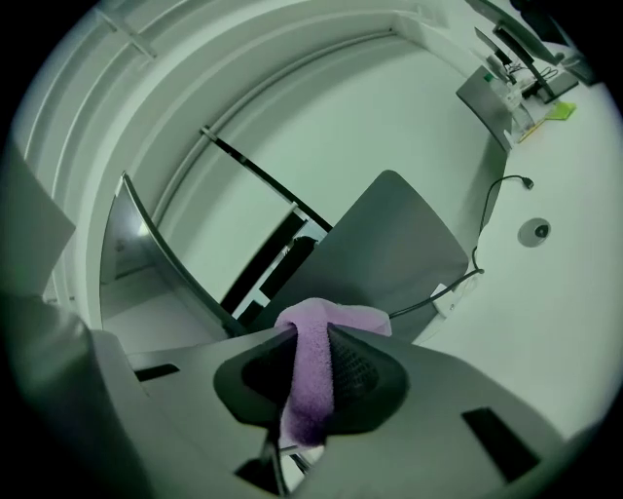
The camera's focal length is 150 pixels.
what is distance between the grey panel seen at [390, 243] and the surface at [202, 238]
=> 0.696 metres
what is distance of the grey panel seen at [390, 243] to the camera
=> 0.207 metres
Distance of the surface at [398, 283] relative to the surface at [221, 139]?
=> 0.880 metres
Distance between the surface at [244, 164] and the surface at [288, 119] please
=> 0.272 metres
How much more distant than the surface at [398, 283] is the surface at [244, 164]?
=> 0.320 metres
